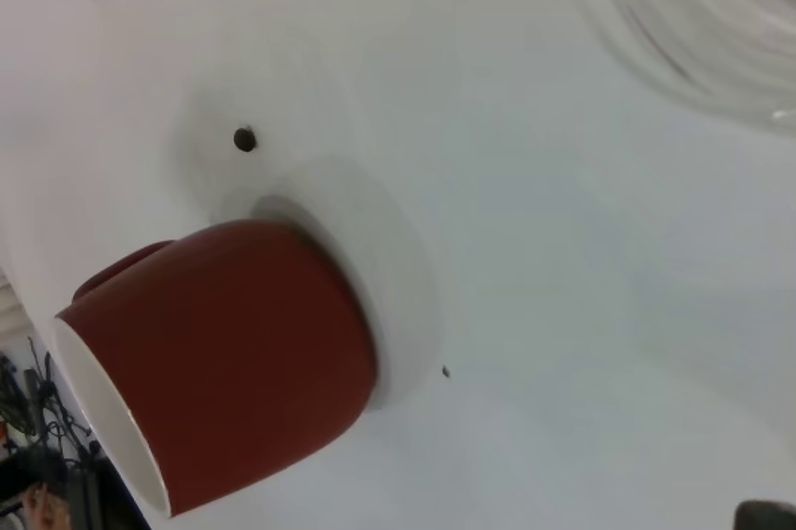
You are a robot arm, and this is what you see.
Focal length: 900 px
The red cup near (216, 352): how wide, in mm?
The red cup near (216, 352): about 114 mm.
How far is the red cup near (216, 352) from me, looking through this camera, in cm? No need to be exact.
30 cm, roughly.
